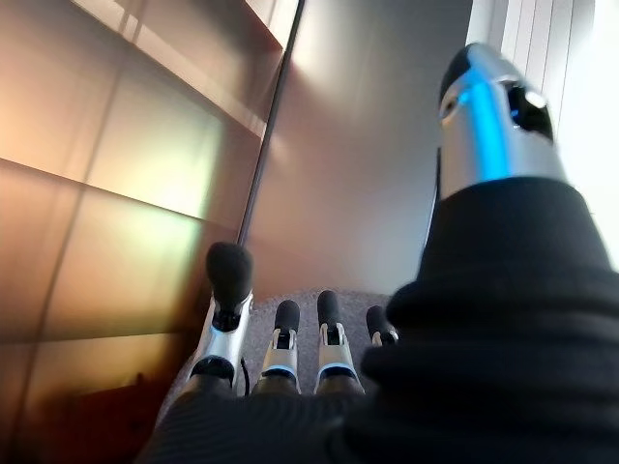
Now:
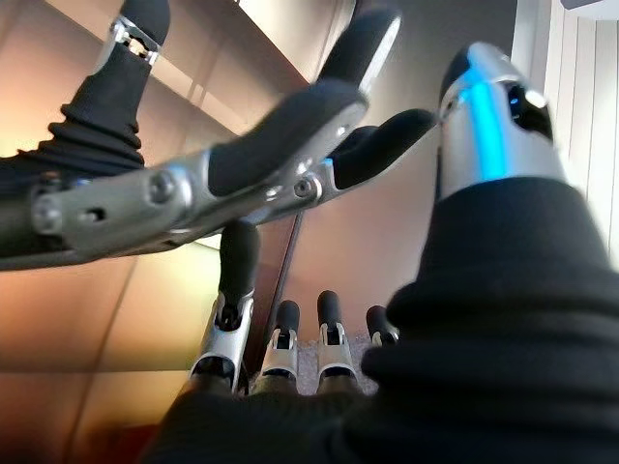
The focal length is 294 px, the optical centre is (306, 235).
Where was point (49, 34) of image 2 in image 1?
out of view
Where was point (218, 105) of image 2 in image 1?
[157, 42]
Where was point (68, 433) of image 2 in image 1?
[16, 404]
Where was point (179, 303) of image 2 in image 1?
[129, 266]
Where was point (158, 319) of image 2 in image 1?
[105, 284]
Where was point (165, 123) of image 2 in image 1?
[93, 61]
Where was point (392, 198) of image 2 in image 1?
[351, 154]
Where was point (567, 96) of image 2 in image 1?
[522, 51]
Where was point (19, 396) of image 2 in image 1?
out of view
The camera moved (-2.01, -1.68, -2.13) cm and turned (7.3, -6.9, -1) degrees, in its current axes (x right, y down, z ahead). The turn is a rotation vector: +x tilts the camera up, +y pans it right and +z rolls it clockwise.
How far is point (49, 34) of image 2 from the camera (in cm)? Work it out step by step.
Same point in image 1: out of view, so can't triangulate
Depth by eye ≈ 76.2 cm
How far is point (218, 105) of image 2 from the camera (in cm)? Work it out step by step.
Same point in image 1: (157, 42)
Lens distortion: small
With the camera's turn undone = (157, 42) rotated by (-7.3, 6.9, 1) degrees = (210, 97)
Disparity in x = 210 - 218 = -8 px, too small to triangulate
Depth by eye ≈ 106.6 cm
